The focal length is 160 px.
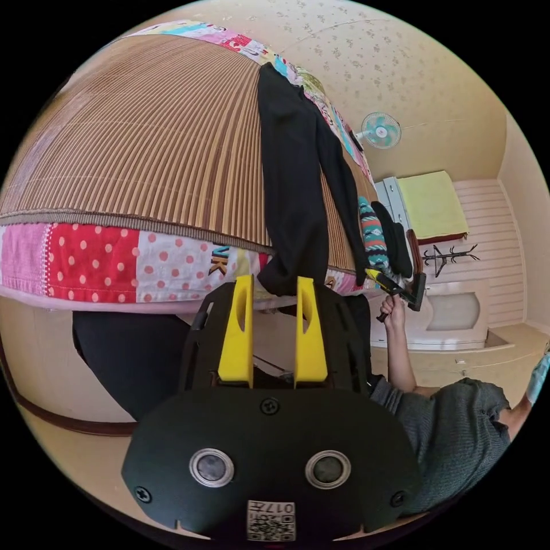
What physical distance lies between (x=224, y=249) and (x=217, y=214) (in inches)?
2.23

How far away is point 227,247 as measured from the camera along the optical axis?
0.807 ft

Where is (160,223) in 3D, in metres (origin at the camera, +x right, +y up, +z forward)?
(-0.154, 0.076, 0.170)

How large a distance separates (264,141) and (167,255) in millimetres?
344

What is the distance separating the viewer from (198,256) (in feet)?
0.710

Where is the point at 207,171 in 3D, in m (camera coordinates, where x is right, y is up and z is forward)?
(-0.117, 0.182, 0.214)

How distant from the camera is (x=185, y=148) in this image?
18.4 centimetres

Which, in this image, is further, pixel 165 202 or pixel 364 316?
pixel 364 316

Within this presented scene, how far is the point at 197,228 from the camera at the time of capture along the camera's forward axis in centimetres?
20.8

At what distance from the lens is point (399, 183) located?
185.8 centimetres

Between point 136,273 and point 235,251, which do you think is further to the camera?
point 235,251

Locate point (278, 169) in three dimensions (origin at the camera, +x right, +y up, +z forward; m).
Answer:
(0.002, 0.260, 0.321)

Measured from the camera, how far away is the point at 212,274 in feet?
0.793

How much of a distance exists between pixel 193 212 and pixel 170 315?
164 millimetres

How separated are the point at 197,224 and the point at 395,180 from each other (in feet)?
9.738

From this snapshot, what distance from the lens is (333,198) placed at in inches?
21.41

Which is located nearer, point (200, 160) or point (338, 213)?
point (200, 160)

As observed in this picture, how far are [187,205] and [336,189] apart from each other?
1.752ft

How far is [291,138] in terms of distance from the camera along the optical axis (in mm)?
337

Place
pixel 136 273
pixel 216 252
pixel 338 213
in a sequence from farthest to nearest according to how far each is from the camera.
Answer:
pixel 338 213, pixel 216 252, pixel 136 273

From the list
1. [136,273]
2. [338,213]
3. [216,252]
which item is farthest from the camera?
[338,213]

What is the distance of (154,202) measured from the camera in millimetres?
162

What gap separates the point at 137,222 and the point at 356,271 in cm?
70.0
